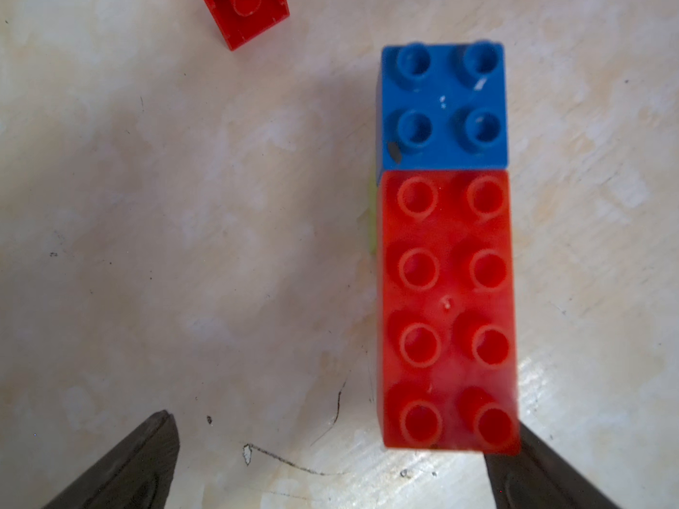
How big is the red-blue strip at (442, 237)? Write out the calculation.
True span ~ 9.2 cm
Edges: (436, 45), (450, 450)
Span in pixels = sqrt((450 - 436)**2 + (450 - 45)**2) = 405 px
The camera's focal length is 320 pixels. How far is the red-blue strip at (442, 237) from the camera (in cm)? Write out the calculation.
Distance = focal length * true span / span in pixels = 320 * 9.2 / 405 = 7.3 cm
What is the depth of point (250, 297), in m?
0.141
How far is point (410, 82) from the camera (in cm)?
8.1
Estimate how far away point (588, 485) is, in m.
0.067
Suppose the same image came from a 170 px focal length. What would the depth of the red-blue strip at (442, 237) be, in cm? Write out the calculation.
Distance = focal length * true span / span in pixels = 170 * 9.2 / 405 = 3.9 cm
